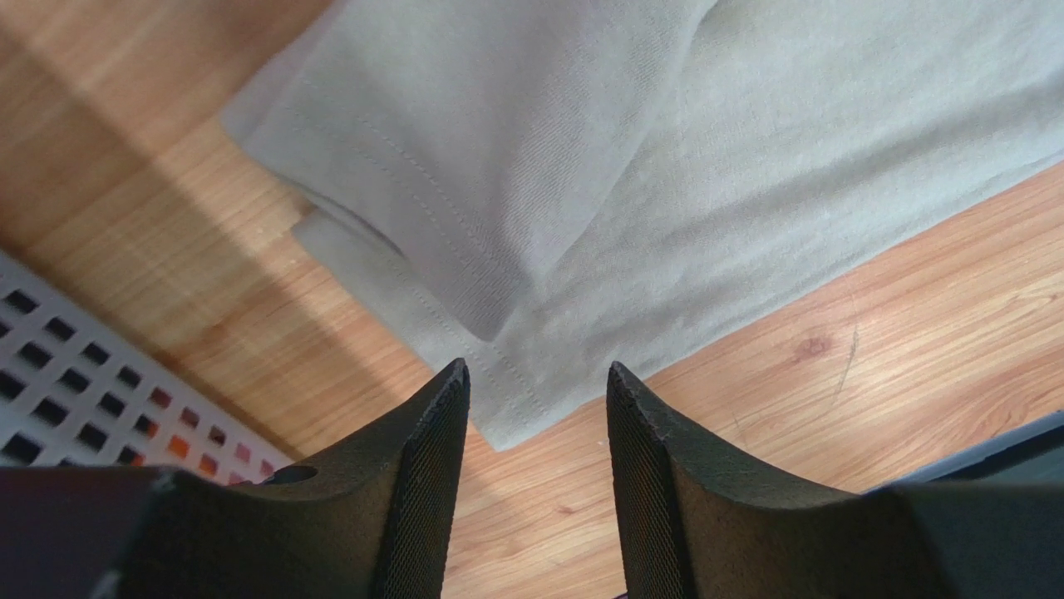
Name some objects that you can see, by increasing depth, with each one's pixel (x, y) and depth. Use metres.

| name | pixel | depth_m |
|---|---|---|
| white plastic basket | [73, 391] | 0.137 |
| gray cloth garment | [543, 195] | 0.142 |

